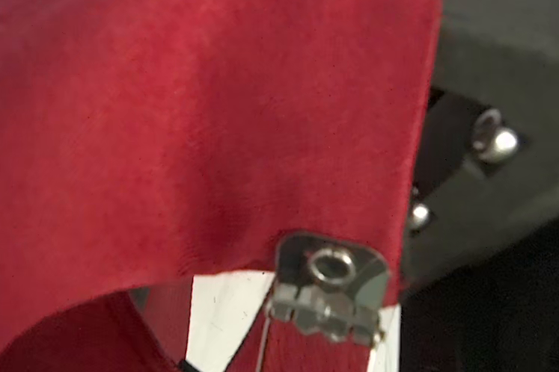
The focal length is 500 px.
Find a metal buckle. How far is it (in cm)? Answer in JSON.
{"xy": [329, 287], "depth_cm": 6.9}
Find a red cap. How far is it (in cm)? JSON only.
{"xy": [37, 184], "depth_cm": 6.4}
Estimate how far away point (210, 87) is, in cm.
6.5
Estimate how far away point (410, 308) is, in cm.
10.2
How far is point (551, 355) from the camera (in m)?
0.076
